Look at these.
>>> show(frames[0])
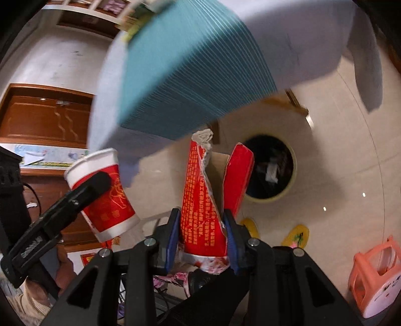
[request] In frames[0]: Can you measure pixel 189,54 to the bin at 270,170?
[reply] 611 millimetres
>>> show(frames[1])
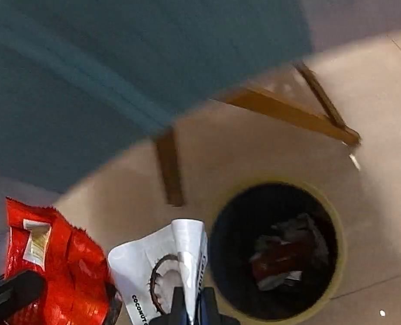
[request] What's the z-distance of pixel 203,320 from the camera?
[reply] Approximately 84 millimetres.
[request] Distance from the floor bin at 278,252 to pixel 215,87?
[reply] Around 470 millimetres, point to point.
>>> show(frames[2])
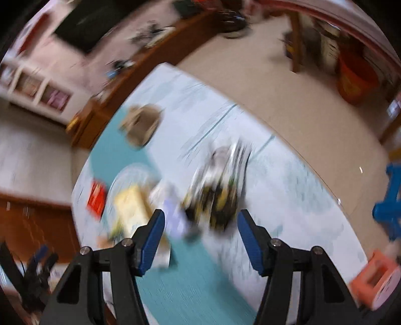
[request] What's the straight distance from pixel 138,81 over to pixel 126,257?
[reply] Roughly 1626 millimetres in a straight line.
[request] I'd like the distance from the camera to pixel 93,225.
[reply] It's roughly 349 millimetres from the lens.
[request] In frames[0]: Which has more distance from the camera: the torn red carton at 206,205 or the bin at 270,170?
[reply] The bin is further.
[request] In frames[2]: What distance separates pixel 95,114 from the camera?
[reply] 1126 millimetres from the camera.
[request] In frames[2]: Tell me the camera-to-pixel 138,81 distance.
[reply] Approximately 1241 millimetres.
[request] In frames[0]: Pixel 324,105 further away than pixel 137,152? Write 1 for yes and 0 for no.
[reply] 1
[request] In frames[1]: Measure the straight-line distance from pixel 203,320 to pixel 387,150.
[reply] Around 629 millimetres, point to point.
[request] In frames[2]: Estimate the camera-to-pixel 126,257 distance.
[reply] Its depth is about 61 millimetres.
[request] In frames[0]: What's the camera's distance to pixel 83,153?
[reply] About 1447 millimetres.
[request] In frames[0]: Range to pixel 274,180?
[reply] Looks like 624 millimetres.
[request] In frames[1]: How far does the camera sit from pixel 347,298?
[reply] Pixel 347,298 sits about 456 millimetres away.
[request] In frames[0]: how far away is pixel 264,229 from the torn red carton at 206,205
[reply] Straight line: 704 millimetres.
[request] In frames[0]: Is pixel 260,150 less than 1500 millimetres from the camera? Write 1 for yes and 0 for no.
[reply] 1
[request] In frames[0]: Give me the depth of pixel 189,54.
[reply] I'd estimate 132 millimetres.
